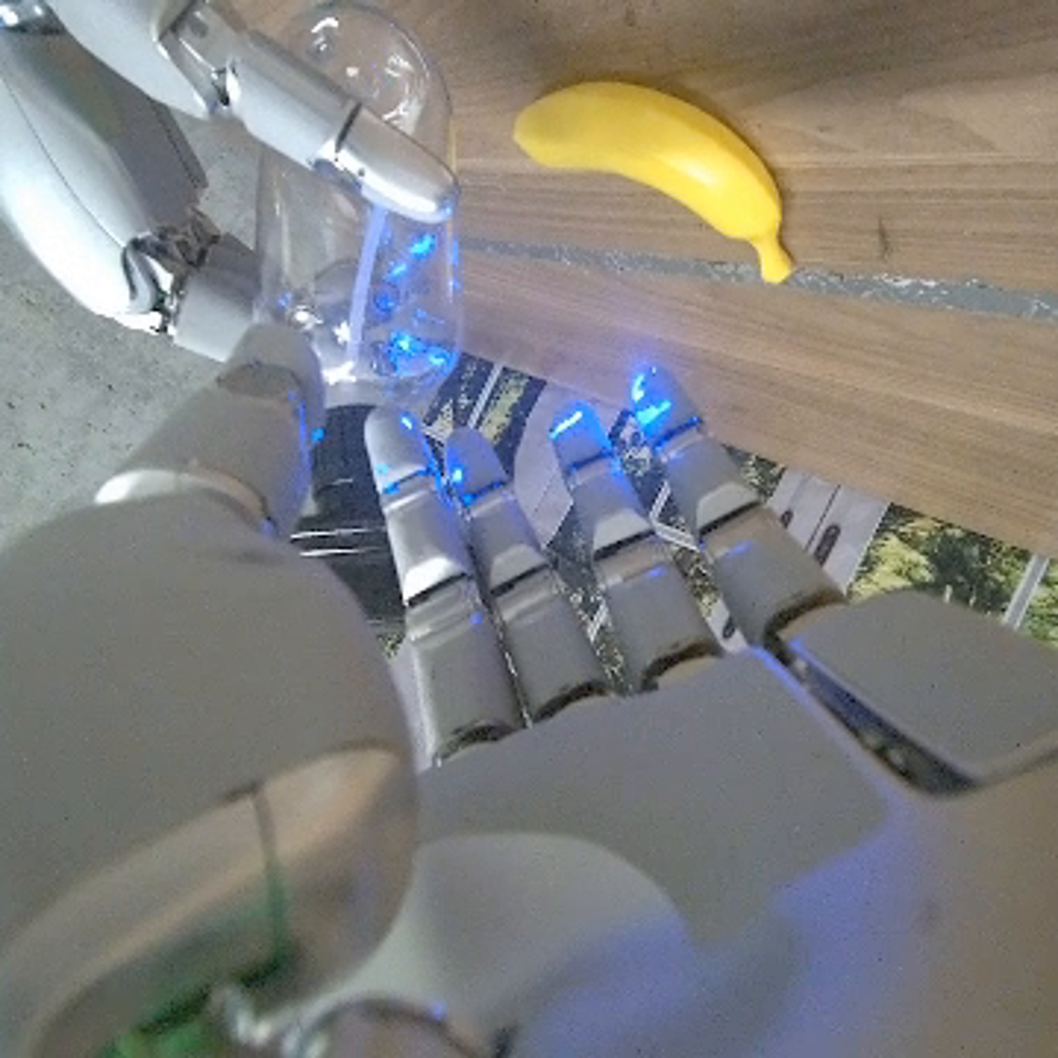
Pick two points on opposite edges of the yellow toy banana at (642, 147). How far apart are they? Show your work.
Physical span ~ 13.1 cm
Endpoints: (544, 97), (779, 218)
Span in pixels = sqrt((779 - 544)**2 + (218 - 97)**2) = 264 px
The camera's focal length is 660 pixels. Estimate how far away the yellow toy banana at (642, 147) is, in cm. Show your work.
Depth = focal length * physical span / span in pixels = 660 * 13.1 / 264 = 32.8 cm
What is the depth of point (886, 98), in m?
0.25
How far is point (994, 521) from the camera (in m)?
0.47
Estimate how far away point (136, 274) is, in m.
0.20
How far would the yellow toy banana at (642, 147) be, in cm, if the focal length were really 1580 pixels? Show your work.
Depth = focal length * physical span / span in pixels = 1580 * 13.1 / 264 = 78.4 cm
